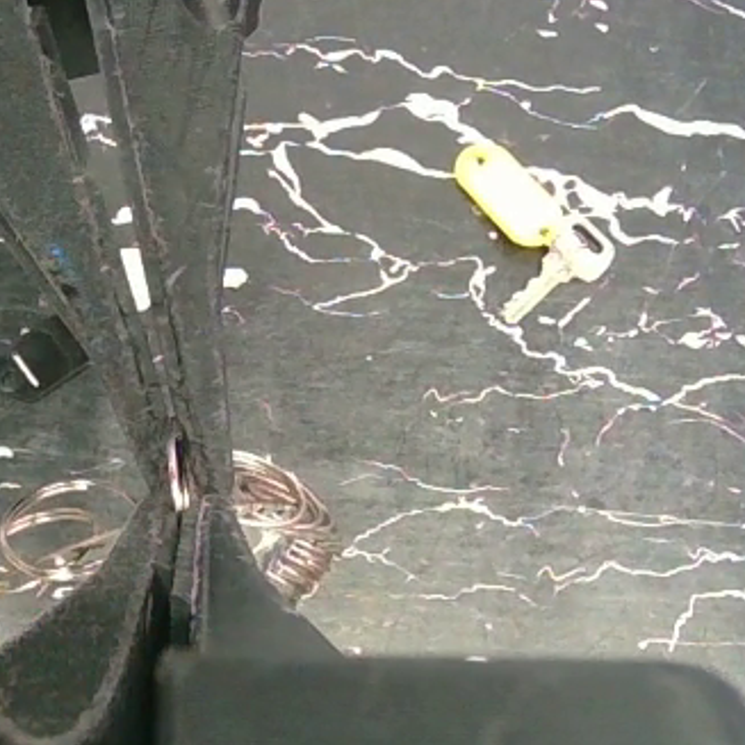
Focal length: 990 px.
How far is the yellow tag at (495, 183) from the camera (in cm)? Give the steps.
True size ≈ 4.8 cm
Opposite edges: (463, 151), (552, 240)
Apparent size = √((552 - 463)² + (240 - 151)²) = 126 px
Distance = focal length × true size / apparent size = 990 × 4.8 / 126 = 37.7 cm
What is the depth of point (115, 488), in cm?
32.8
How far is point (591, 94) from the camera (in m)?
0.391
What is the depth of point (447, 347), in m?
0.351
